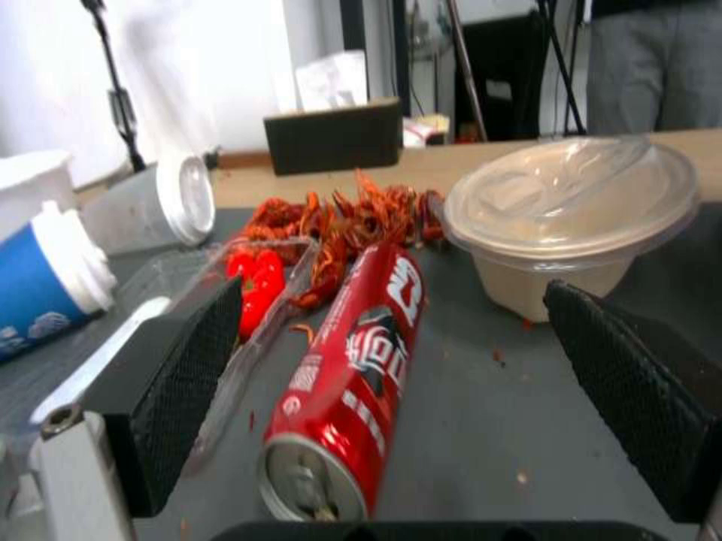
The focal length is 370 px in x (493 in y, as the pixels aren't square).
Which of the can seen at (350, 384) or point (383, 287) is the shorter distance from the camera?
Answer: can seen at (350, 384)
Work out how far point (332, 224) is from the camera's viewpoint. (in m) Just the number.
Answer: 0.372
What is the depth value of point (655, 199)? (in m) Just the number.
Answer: 0.241
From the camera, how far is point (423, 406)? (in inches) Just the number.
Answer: 8.8
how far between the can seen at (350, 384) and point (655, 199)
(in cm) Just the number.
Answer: 22.7
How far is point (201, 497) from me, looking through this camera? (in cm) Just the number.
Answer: 19.7
